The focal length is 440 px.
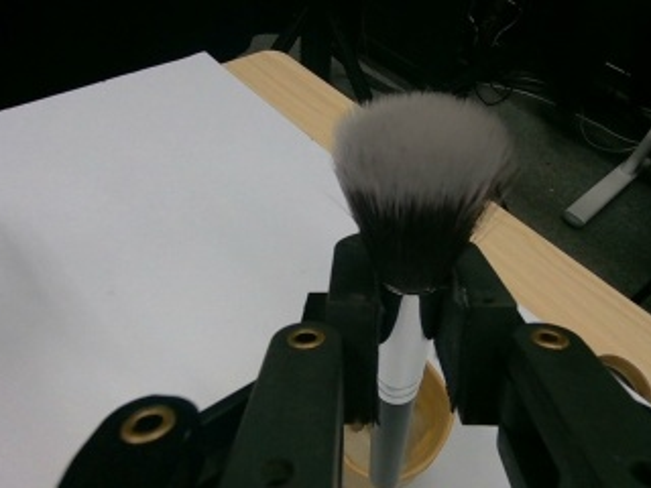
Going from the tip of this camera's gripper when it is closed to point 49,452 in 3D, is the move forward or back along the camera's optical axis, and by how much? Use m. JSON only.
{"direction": "forward", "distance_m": 0.147}

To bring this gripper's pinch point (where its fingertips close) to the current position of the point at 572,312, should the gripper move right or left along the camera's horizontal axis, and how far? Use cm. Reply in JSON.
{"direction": "right", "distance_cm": 18.6}

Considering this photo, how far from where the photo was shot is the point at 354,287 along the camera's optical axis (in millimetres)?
81

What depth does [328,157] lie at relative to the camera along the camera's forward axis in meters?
0.43

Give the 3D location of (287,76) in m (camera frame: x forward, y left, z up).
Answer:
(0.547, 0.045, 0.206)

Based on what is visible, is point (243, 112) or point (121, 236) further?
point (243, 112)

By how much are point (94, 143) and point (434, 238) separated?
42.3cm

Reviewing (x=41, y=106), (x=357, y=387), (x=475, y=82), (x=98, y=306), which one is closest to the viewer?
(x=357, y=387)

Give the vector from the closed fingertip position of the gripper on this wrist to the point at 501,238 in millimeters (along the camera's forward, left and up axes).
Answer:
(286, -145, 13)

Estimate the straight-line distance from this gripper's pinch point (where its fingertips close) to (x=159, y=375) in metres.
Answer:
0.23

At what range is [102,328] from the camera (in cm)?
30.6

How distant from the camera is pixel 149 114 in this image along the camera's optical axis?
0.45 meters

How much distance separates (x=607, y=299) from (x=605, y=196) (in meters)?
1.16

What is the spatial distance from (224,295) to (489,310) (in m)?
0.28

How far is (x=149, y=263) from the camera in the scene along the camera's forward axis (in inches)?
13.46

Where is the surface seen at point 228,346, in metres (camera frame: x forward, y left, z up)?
(0.302, 0.064, -0.069)

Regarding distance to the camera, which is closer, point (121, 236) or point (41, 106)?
point (121, 236)

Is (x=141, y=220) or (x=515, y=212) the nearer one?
(x=141, y=220)

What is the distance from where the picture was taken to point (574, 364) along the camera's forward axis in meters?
0.06

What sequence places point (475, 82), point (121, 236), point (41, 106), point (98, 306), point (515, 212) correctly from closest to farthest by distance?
point (98, 306) < point (121, 236) < point (41, 106) < point (515, 212) < point (475, 82)

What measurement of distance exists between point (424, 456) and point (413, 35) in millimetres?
1646

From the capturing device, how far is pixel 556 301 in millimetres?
355

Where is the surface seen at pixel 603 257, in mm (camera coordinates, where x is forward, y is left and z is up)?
(1200, -799, -38)

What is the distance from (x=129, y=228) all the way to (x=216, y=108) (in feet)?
0.56

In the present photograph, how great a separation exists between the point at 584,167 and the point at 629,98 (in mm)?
498

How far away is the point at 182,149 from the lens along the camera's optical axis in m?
0.42

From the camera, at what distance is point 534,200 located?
132.9 centimetres
